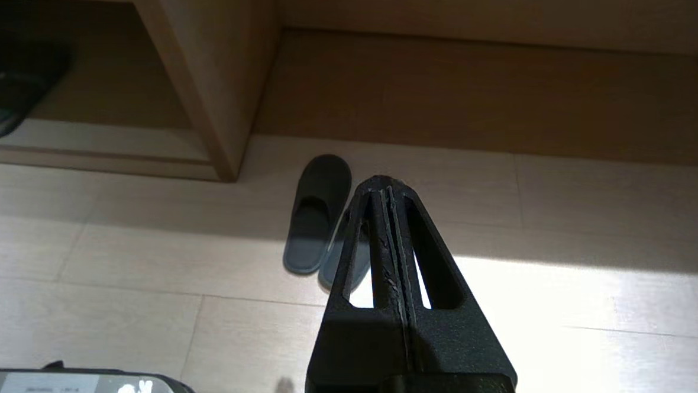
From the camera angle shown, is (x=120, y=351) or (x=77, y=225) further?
(x=77, y=225)

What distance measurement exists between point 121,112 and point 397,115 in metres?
0.615

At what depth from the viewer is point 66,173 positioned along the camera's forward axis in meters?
0.845

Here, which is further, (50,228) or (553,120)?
(553,120)

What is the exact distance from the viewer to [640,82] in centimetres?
96.8

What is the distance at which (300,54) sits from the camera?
1029 millimetres

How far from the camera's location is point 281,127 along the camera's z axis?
0.904 metres

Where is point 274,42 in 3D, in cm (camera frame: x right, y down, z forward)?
(-19.7, -40.7, 101.8)

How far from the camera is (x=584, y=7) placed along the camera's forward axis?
3.077 feet

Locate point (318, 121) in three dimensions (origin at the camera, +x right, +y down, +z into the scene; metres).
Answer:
(-0.073, -0.178, 0.912)

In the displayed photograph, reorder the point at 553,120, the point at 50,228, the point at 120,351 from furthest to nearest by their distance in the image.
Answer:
the point at 553,120, the point at 50,228, the point at 120,351

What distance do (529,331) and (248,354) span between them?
1.626ft

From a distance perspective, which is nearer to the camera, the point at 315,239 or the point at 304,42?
the point at 315,239

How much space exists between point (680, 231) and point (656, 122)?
294 millimetres

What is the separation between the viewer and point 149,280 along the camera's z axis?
72.2cm

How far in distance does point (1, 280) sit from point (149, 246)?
0.270m

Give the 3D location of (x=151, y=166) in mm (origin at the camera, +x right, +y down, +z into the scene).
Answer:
(-415, -63, 806)

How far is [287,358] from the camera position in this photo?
0.649 m

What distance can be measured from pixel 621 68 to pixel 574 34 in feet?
0.511

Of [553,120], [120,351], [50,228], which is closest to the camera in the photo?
[120,351]

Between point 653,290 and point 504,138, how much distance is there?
0.421 m

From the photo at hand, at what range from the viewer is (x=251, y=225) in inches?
30.65

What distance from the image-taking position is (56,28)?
3.169 feet
